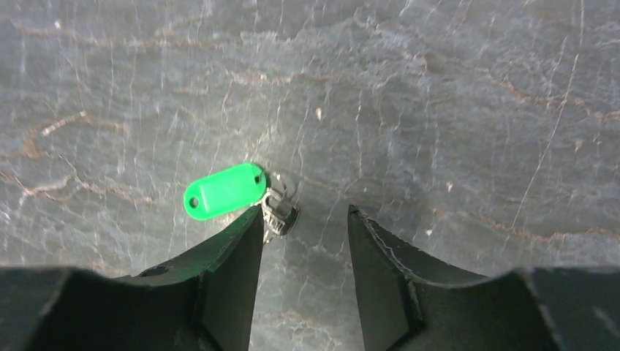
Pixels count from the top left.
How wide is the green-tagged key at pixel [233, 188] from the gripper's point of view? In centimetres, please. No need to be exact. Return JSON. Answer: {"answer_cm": 2}
